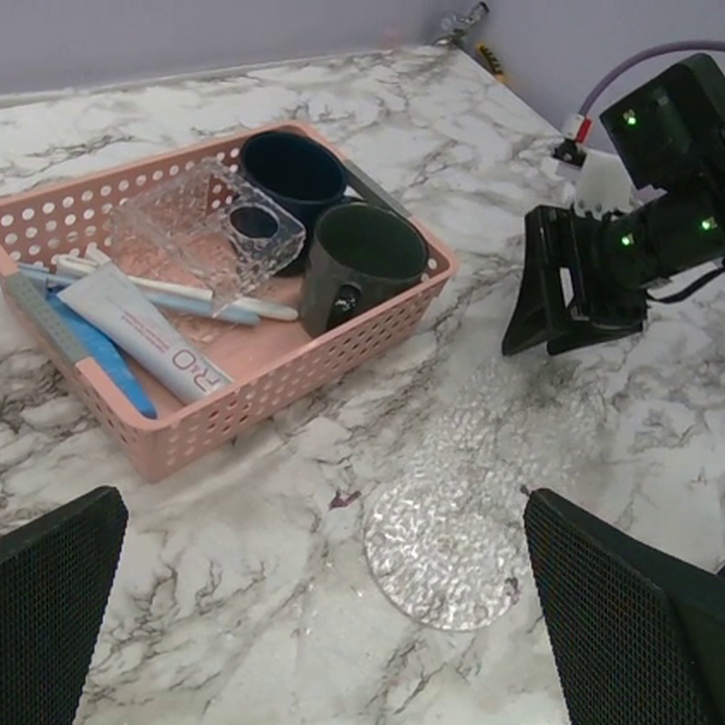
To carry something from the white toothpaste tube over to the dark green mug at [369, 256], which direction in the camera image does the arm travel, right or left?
right
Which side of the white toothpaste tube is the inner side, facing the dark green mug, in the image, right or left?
right
